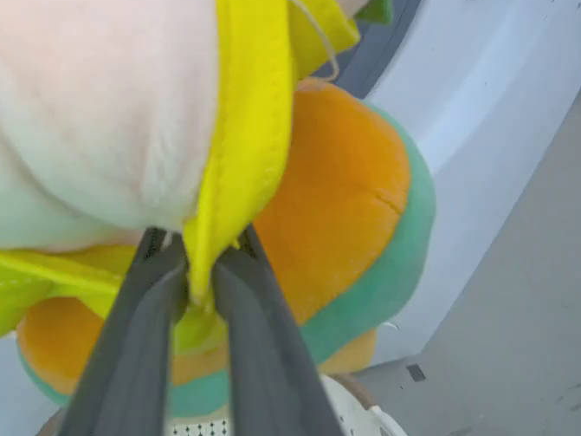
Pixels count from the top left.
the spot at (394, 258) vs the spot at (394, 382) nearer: The spot at (394, 258).
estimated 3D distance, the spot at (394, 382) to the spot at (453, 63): 42 centimeters.
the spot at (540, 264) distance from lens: 74 centimeters.
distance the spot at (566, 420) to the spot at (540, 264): 24 centimeters.
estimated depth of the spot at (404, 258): 13 centimeters.
